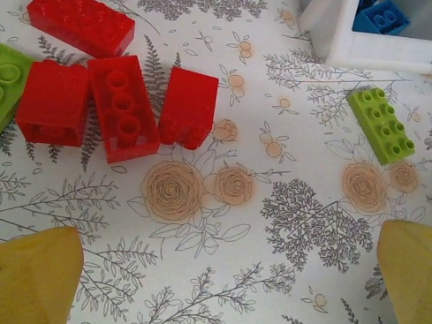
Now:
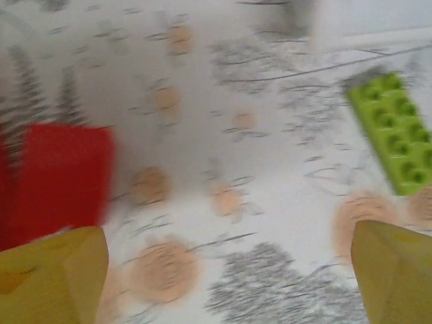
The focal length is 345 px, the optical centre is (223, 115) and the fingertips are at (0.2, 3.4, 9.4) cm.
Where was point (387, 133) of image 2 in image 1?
[376, 123]
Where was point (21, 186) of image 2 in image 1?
[167, 99]
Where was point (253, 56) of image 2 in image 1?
[290, 67]
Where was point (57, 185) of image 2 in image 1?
[188, 102]
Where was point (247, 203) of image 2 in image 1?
[286, 152]
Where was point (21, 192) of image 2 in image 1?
[166, 102]
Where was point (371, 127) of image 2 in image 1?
[366, 118]
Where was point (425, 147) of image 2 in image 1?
[400, 135]
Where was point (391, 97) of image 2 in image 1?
[379, 101]
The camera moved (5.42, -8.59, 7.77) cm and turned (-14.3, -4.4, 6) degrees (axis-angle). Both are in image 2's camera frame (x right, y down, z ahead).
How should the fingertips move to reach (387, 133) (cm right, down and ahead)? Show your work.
Same point in image 1: (376, 123)
Lens distortion: small
With the camera's turn undone = (376, 123) rotated by (14.3, 4.4, -6) degrees = (410, 15)
Parallax in y = 15 - 133 = -118 px
Pixels from centre = 15 - 115 = -100 px
Depth = (focal length · move down - pixels from centre · move ahead) / parallax = (345 · (-8.59) - (-100) · 7.77) / (-118) = (-2963.55 - (-777)) / (-118) = -2186.55 / (-118) = 18.5 cm
Right of the camera = (x - centre x) · depth / focal length = (387 - 223) · 18.5 / 345 = 8.8 cm
Down from the camera = (y - centre y) · depth / focal length = (133 - 115) · 18.5 / 345 = 1.0 cm
From the fingertips = (right, down, depth) - fingertips = (8.8, 1.0, 18.5) - (0.2, 3.4, 9.4) = (8.6, -2.4, 9.1) cm
Is that point where the fingertips would close? no
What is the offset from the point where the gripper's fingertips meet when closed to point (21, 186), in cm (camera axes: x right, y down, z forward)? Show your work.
Same point in image 1: (167, 99)
Lens distortion: small
With the camera's turn undone = (167, 99) rotated by (14.3, 4.4, -6) degrees = (186, 15)
Parallax in y = 15 - 186 = -171 px
Pixels from centre = 15 - 115 = -100 px
Depth = (focal length · move down - pixels from centre · move ahead) / parallax = (345 · (-8.59) - (-100) · 7.77) / (-171) = (-2963.55 - (-777)) / (-171) = -2186.55 / (-171) = 12.8 cm
Right of the camera = (x - centre x) · depth / focal length = (21 - 223) · 12.8 / 345 = -7.5 cm
Down from the camera = (y - centre y) · depth / focal length = (186 - 115) · 12.8 / 345 = 2.6 cm
From the fingertips = (right, down, depth) - fingertips = (-7.5, 2.6, 12.8) - (0.2, 3.4, 9.4) = (-7.7, -0.8, 3.4) cm
Is that point where the fingertips would close? no
